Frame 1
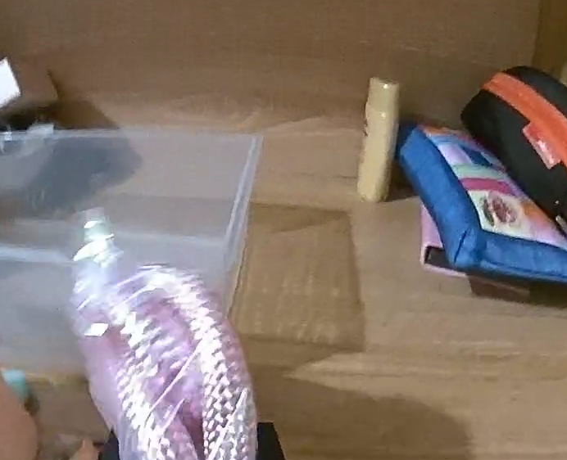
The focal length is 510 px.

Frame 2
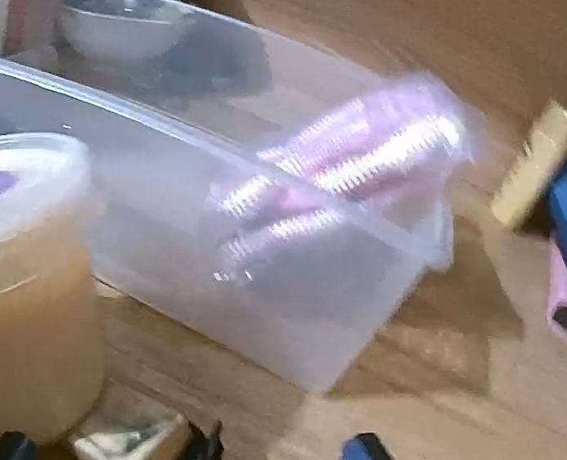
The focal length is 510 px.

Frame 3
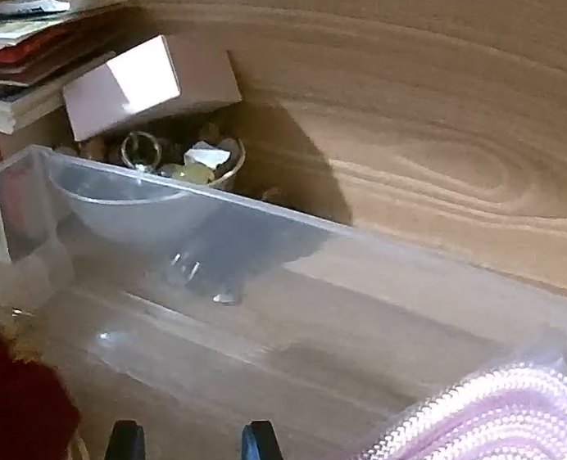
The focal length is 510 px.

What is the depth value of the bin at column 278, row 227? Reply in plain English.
Maybe 19.6 centimeters.

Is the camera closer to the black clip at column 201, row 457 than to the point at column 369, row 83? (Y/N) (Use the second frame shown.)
Y

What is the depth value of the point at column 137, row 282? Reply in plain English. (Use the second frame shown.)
About 17.8 centimeters from the camera.

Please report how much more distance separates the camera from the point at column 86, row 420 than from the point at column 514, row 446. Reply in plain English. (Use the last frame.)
by 8.8 centimeters

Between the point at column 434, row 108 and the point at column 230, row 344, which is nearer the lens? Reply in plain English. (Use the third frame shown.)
The point at column 230, row 344 is nearer.

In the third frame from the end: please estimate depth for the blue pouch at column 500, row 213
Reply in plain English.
Its depth is about 29.4 centimeters.

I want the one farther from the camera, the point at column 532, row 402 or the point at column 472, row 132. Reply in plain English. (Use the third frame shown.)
The point at column 472, row 132 lies farther out.

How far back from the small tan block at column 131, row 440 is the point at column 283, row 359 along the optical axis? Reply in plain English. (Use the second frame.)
It's 5.8 centimeters farther away.

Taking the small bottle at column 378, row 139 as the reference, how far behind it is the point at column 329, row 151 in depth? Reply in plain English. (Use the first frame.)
6.0 centimeters, approximately.

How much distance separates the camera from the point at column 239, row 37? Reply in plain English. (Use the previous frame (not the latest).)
I'd estimate 27.3 centimeters.

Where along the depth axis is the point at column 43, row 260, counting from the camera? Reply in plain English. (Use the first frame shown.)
The depth is 18.7 centimeters.

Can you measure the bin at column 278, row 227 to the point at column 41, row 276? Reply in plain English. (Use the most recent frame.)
About 13.7 centimeters apart.

